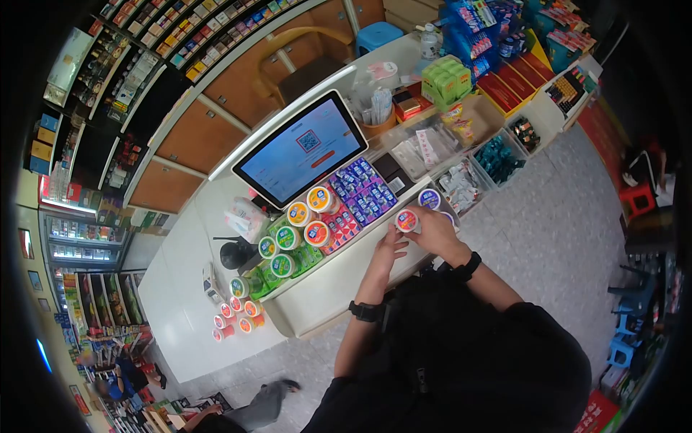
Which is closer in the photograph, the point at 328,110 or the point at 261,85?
the point at 328,110

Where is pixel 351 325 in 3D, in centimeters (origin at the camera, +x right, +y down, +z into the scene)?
(-0.6, 21.2, 40.5)

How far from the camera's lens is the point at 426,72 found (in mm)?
454

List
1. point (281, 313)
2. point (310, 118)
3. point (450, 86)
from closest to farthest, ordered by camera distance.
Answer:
point (310, 118) → point (450, 86) → point (281, 313)

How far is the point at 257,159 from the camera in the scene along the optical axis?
0.384 meters

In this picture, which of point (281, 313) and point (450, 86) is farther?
point (281, 313)

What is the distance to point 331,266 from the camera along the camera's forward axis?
610mm

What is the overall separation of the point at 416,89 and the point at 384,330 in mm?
626

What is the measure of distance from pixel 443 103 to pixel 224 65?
4.454 feet

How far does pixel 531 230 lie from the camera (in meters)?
1.276

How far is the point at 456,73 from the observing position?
0.447 m

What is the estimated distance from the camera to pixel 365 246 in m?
0.589

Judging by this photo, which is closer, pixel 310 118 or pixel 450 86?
pixel 310 118

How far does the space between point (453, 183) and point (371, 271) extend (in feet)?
1.364

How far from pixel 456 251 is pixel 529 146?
74.8 centimetres

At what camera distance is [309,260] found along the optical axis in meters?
0.554

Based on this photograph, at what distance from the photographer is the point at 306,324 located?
602 mm

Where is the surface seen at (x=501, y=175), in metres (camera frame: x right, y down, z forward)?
(0.504, -0.147, 0.627)

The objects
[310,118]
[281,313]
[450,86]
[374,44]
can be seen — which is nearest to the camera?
[310,118]

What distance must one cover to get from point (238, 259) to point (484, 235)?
57.09 inches

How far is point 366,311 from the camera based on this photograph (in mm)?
405

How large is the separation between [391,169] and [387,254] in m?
0.229

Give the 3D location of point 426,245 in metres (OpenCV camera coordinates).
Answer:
(0.147, 0.055, 0.431)
